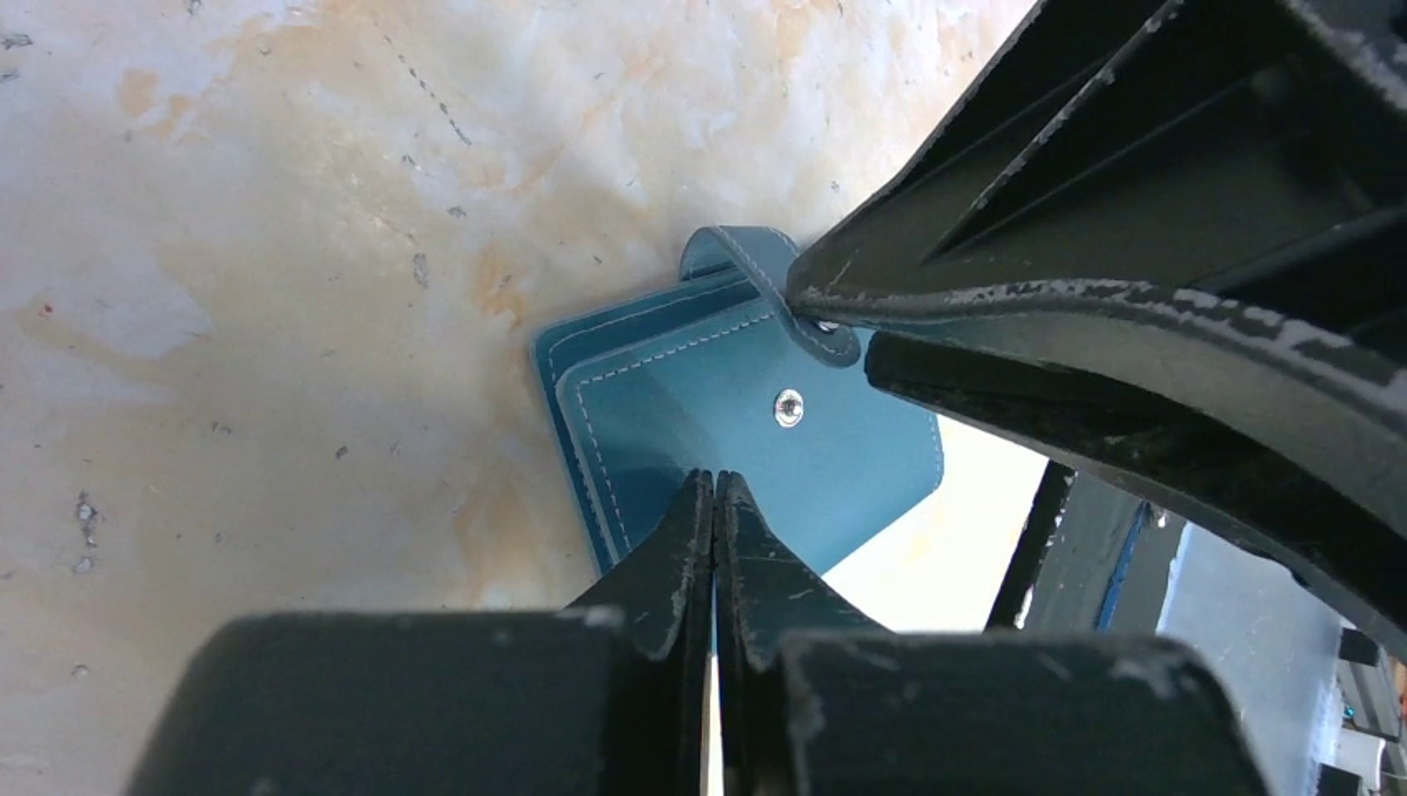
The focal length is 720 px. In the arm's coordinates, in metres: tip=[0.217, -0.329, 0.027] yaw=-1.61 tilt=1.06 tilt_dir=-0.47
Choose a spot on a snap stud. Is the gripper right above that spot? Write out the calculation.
Snap stud: at (787, 410)
Going straight down, the gripper lands at: (666, 485)
Gap right in the image ≈ 0.023 m
Gap up in the image ≈ 0.017 m
Image right, in the arm's axes = (cos(yaw), sin(yaw)) = (cos(-1.61), sin(-1.61)) = (-0.039, -0.999)
Image up, in the arm's axes = (-sin(yaw), cos(yaw)) = (0.999, -0.039)
Move = gap right * image right + gap up * image up = 0.023 * (-0.039, -0.999) + 0.017 * (0.999, -0.039) = (0.016, -0.024) m
New position = tip + move = (0.217, -0.329) + (0.016, -0.024) = (0.233, -0.353) m
Distance to move = sqrt(0.016^2 + (-0.024)^2) = 0.029 m
Lined up (within 0.02 m)? 0.029 >= 0.02, so no
